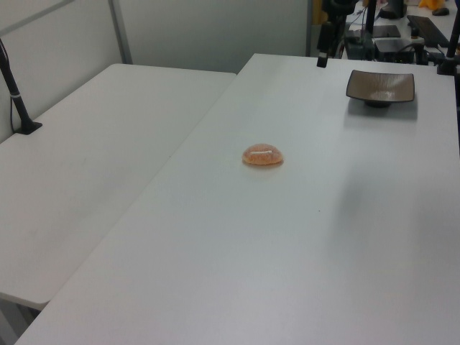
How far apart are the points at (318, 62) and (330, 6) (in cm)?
12.1
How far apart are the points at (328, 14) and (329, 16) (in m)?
0.006
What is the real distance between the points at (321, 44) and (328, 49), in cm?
2.9
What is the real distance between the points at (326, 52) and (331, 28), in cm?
6.1
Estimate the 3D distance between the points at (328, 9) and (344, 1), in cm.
3.8
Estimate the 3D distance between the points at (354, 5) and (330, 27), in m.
0.081
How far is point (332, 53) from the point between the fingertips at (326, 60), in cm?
4.3
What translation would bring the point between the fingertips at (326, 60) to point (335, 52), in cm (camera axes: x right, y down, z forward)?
2.7, -2.6, 2.5
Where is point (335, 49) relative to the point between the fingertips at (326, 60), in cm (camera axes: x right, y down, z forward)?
2.6, -3.3, 2.1
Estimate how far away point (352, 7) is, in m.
0.953
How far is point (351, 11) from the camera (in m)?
0.957
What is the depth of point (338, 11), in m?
0.948
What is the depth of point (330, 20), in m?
0.963
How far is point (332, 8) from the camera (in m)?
0.950
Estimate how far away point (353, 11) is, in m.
0.964
